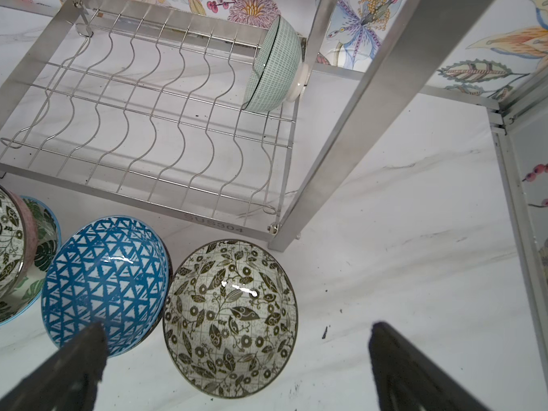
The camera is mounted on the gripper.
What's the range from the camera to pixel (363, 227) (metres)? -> The camera is 0.376m from pixel (363, 227).
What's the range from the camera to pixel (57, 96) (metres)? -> The camera is 0.358m from pixel (57, 96).
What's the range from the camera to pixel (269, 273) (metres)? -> The camera is 0.271m from pixel (269, 273).
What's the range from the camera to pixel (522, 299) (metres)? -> The camera is 0.380m from pixel (522, 299).
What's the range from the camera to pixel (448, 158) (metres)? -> The camera is 0.438m from pixel (448, 158).
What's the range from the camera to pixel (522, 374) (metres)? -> The camera is 0.350m from pixel (522, 374).
